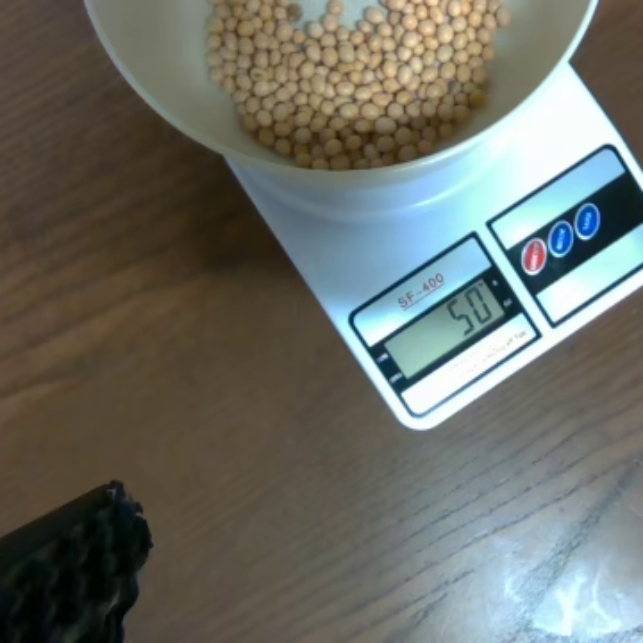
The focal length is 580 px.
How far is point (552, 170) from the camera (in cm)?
25.5
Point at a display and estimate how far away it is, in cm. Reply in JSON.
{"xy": [470, 311], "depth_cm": 25.4}
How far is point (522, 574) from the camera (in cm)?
26.4
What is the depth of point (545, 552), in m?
0.264
